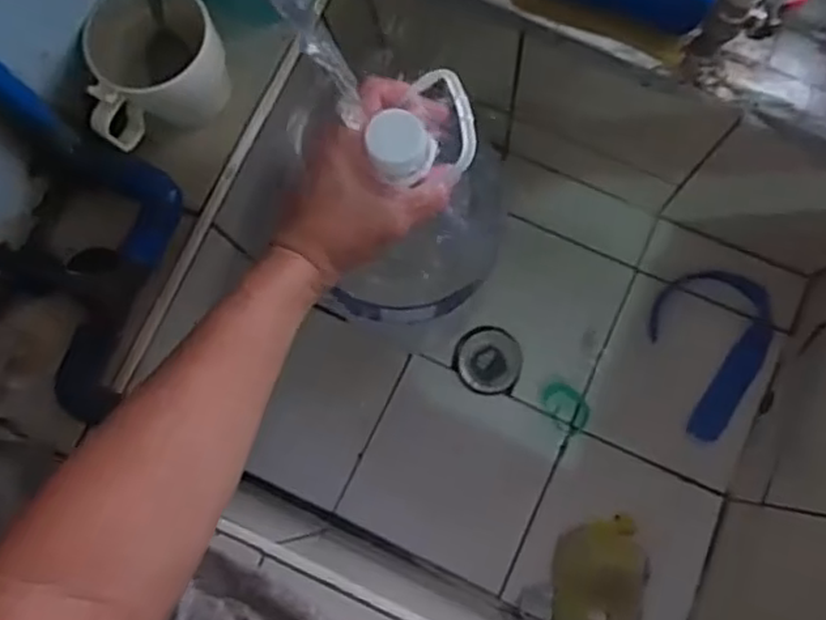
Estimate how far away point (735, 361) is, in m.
0.844
